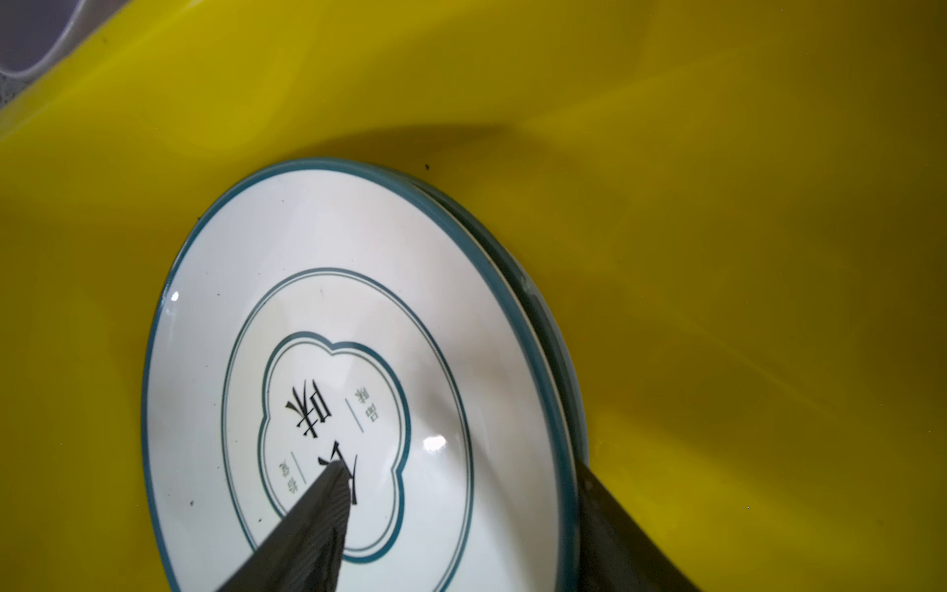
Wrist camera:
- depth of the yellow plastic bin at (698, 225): 0.114 m.
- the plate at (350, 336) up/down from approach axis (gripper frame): 0.018 m up.
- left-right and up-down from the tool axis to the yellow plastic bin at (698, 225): 0.086 m to the right, then 0.055 m up.
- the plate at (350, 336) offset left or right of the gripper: 0.037 m to the left.
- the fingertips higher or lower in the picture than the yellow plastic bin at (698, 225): Lower.
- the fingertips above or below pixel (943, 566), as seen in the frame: Above.
